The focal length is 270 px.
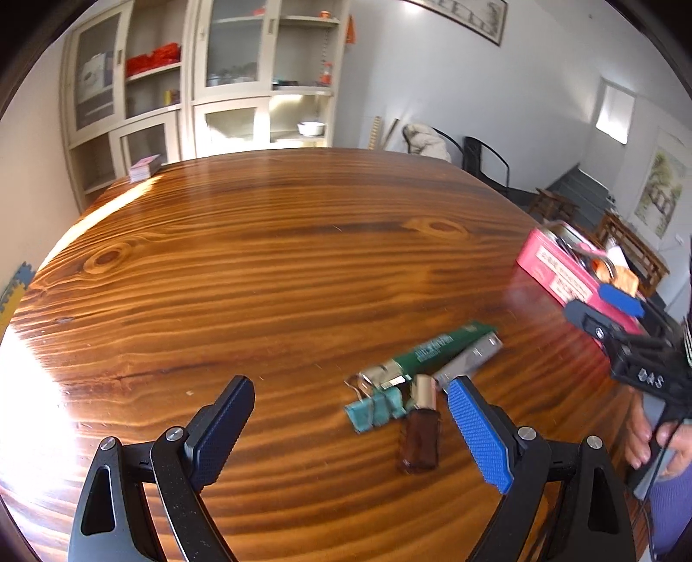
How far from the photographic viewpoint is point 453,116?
1.81 meters

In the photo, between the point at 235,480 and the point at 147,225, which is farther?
the point at 147,225

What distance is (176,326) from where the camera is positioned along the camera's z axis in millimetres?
179

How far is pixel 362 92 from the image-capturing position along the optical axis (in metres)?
1.49

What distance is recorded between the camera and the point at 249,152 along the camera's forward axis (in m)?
0.55

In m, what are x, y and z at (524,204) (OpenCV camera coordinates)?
(2.392, -1.372, 2.895)

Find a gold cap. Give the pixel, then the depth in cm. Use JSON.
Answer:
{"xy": [424, 393], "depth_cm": 15.0}

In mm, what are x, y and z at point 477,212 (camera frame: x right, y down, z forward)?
(232, -167, 426)

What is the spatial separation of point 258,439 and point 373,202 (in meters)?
0.34

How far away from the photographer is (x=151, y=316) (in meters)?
0.18

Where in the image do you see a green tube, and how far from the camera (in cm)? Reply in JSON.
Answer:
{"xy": [441, 350], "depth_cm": 17.7}

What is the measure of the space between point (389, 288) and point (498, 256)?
192 mm

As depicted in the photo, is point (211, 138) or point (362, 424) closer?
point (362, 424)

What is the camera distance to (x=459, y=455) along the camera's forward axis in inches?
5.45

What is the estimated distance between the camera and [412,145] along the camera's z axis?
165.7 cm

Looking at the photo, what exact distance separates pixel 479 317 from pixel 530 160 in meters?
3.57

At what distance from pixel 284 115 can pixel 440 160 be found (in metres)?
1.29

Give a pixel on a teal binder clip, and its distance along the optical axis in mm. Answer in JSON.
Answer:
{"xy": [376, 407], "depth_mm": 149}

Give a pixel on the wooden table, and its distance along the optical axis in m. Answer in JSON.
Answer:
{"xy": [281, 268], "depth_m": 0.243}

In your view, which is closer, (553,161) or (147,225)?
(147,225)

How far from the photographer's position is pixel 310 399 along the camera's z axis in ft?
0.52
